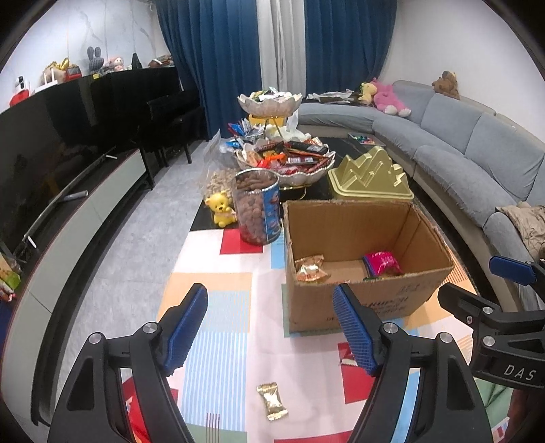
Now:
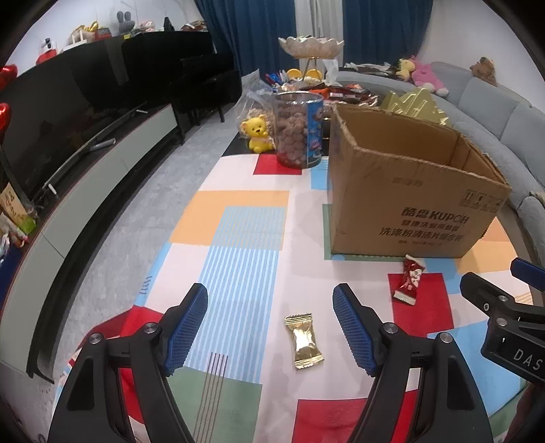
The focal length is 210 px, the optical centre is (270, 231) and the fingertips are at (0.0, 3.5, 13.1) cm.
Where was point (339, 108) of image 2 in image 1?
[290, 208]
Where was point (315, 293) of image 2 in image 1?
[278, 366]
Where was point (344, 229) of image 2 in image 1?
[296, 321]
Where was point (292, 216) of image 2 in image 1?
[256, 298]
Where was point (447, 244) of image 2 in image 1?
[392, 313]
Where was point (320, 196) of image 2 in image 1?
[279, 276]
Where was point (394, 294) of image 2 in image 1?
[342, 361]
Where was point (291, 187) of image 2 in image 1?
[253, 268]
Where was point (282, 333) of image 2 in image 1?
[256, 396]
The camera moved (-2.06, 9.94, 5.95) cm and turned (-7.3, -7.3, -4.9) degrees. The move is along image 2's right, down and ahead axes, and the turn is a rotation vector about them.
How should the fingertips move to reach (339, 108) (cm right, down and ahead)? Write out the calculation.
In image 1: (290, 208)
Lens distortion: too large to triangulate
Estimated depth ~ 24.7 cm
Right of the camera ~ 9.8 cm
Down from the camera ~ -17.4 cm
From the fingertips = (right, down, depth) - fingertips = (9.8, -17.4, 24.7) - (0.0, 3.5, 13.1) = (9.8, -20.9, 11.6) cm
Between the fingers? no
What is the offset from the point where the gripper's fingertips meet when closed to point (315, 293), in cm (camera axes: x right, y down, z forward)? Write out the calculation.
In image 1: (278, 366)
Lens distortion: too large to triangulate
Estimated depth ~ 23.7 cm
Right of the camera ~ 5.4 cm
Down from the camera ~ 7.3 cm
From the fingertips = (right, down, depth) - fingertips = (5.4, 7.3, 23.7) - (0.0, 3.5, 13.1) = (5.4, 3.8, 10.6) cm
Between the fingers? no
